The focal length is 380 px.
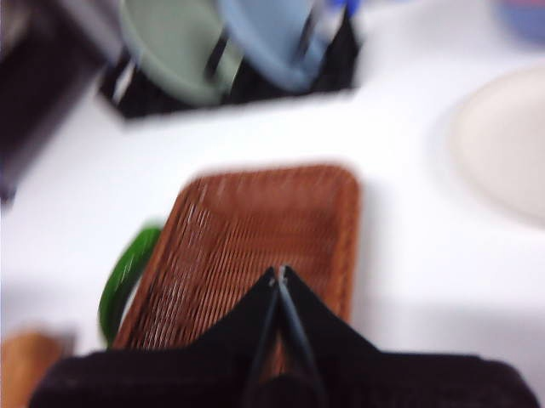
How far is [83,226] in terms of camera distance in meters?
0.533

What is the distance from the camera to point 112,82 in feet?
1.971

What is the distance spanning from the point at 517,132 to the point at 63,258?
0.552m

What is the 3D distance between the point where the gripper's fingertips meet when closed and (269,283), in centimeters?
1.2

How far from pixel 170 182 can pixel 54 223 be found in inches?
7.59

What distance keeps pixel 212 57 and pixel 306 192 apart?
0.278 m

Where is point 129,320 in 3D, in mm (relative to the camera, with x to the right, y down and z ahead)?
(-129, 101, 333)

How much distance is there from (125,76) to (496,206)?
569 millimetres

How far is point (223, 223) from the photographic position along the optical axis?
1.402ft

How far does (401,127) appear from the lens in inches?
17.27

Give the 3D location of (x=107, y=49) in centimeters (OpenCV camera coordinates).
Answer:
(-34.0, -30.5, 76.6)

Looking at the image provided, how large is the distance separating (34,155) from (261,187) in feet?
1.759

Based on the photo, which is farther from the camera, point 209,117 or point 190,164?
point 209,117

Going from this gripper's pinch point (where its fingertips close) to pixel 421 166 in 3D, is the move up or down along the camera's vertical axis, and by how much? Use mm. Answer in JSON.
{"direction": "up", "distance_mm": 68}

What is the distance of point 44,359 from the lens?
14.71 inches

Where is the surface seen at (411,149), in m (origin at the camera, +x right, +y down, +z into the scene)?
(0.143, -0.058, 0.417)

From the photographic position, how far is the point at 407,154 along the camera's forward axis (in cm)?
41.4

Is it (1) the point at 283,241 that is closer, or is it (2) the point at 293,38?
(1) the point at 283,241

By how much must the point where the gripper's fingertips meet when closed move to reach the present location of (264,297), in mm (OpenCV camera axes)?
(-5, -4, -19)

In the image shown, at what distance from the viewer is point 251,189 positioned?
400mm

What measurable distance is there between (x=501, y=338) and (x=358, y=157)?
0.226 m

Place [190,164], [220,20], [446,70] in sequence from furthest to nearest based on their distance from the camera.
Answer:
[220,20], [190,164], [446,70]

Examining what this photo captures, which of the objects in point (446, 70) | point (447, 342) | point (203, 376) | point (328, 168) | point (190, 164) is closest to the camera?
point (203, 376)

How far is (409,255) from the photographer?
34.8 cm

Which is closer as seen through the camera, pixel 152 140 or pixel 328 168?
pixel 328 168

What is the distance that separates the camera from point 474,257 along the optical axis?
0.327 meters

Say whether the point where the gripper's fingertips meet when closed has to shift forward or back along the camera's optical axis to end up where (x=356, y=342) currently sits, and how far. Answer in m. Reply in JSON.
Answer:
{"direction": "back", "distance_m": 0.041}
